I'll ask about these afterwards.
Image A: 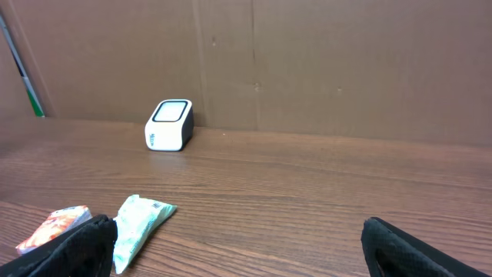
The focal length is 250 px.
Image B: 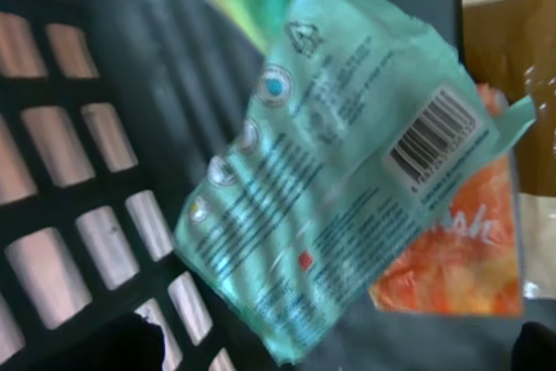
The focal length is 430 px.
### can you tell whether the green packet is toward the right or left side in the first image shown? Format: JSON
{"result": "left"}

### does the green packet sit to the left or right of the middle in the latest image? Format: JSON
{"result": "right"}

